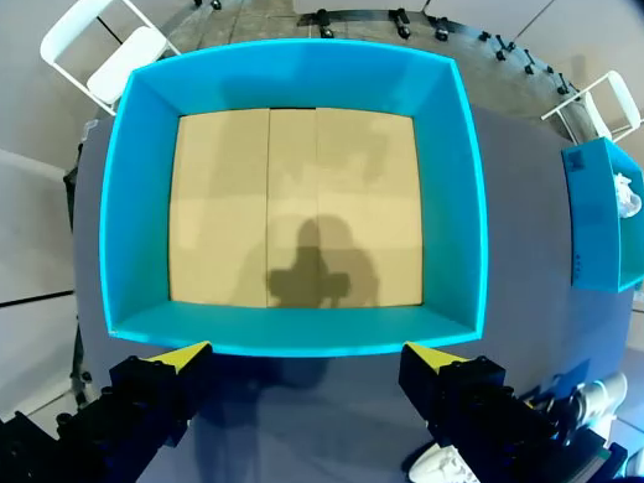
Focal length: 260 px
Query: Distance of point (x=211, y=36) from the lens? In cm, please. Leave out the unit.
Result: 110.0
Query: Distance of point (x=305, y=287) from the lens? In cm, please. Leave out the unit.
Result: 33.5
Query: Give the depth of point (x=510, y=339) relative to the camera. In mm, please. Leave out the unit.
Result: 359
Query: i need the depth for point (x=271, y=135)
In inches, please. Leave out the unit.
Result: 13.3
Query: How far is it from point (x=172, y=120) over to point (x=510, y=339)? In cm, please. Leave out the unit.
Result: 66.4
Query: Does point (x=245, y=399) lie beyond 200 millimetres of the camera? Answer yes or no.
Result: Yes
